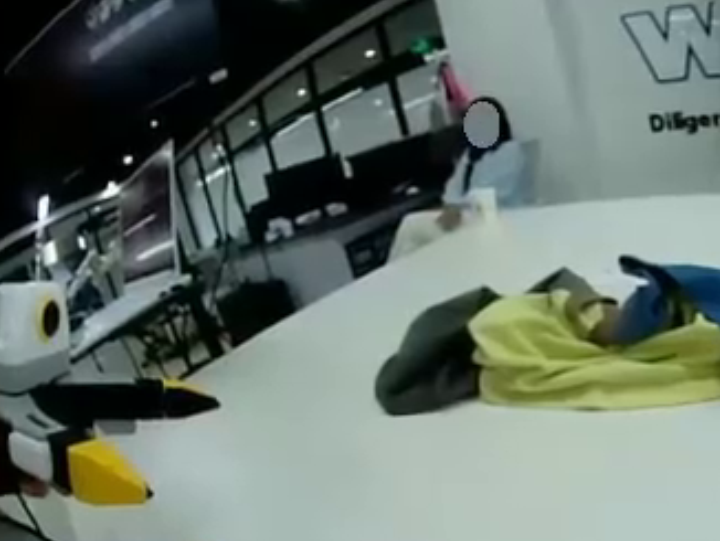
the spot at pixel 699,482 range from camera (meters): 0.177
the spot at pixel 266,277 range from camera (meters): 2.939
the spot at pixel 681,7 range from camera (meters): 1.854
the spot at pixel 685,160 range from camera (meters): 2.113
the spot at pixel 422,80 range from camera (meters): 3.784
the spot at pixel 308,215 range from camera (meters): 3.138
